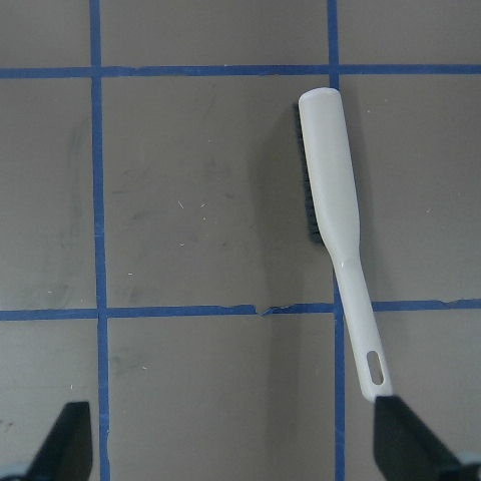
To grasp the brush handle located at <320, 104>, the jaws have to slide right.
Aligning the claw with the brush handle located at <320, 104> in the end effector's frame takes 9.6 cm to the right and 15.2 cm up.
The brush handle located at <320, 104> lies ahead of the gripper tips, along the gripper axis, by 26.7 cm.
